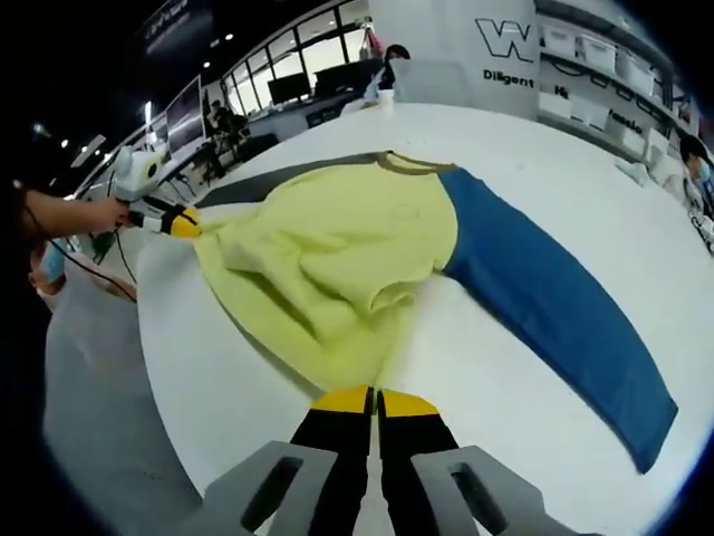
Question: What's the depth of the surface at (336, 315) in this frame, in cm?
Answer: About 16.3 cm

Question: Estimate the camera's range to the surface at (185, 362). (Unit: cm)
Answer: About 17.9 cm

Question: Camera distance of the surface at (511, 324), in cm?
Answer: About 15.5 cm

